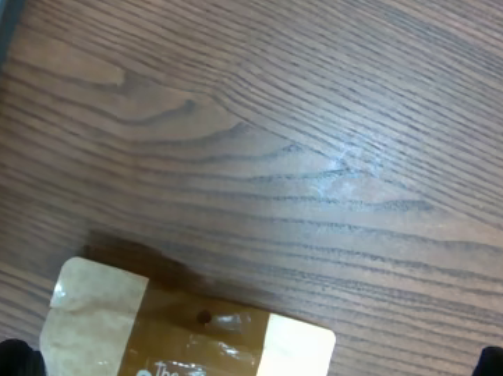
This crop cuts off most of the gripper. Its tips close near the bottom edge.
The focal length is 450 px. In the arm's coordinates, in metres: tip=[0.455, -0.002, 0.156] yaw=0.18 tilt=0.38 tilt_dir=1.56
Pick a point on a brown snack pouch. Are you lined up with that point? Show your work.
Brown snack pouch: pixel (187, 372)
Going straight down, the gripper lands at: (228, 244)
Error right in the image ≈ -0.021 m
Error up in the image ≈ -0.060 m
Image right, in the arm's axes = (cos(yaw), sin(yaw)) = (cos(0.18), sin(0.18)) = (0.984, 0.179)
Image up, in the arm's axes = (-sin(yaw), cos(yaw)) = (-0.179, 0.984)
Move = error right * image right + error up * image up = -0.021 * (0.984, 0.179) + (-0.060) * (-0.179, 0.984) = (-0.010, -0.063) m
New position = tip + move = (0.455, -0.002) + (-0.010, -0.063) = (0.445, -0.065) m
Length of the move = sqrt((-0.010)^2 + (-0.063)^2) = 0.064 m
Lined up (within 0.02 m)? 0.064 >= 0.02, so no
